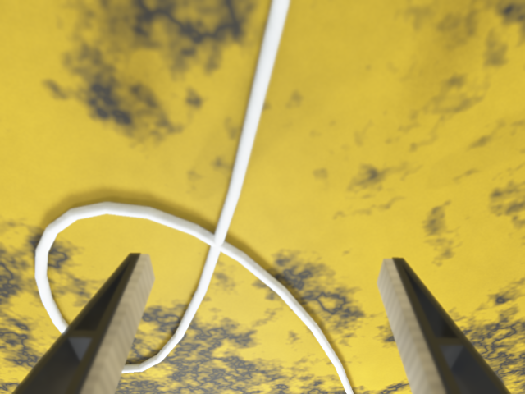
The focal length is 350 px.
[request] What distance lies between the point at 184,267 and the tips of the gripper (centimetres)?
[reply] 4.4 cm
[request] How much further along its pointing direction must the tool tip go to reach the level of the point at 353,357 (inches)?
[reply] 1.3 in
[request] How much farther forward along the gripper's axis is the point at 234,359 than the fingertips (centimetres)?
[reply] 2.8 cm
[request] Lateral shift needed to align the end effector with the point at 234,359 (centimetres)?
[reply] Left by 1.5 cm
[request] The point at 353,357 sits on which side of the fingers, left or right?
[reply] Right
